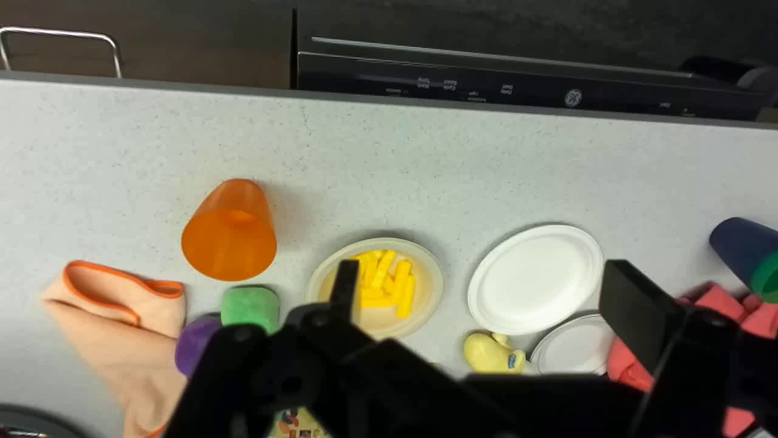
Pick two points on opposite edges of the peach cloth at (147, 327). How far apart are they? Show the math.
Actual span ≈ 11.8 cm
Edge pixels: (89, 364), (186, 304)
Apparent span = √((186 - 89)² + (364 - 304)²) = 114 px
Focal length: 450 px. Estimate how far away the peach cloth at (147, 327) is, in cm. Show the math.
Depth = focal length × actual span / apparent span = 450 × 11.8 / 114 = 46.6 cm
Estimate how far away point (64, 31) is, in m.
0.982
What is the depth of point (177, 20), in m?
1.023
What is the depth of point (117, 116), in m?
0.388
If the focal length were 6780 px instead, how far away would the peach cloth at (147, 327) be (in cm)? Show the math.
Depth = focal length × actual span / apparent span = 6780 × 11.8 / 114 = 701.8 cm
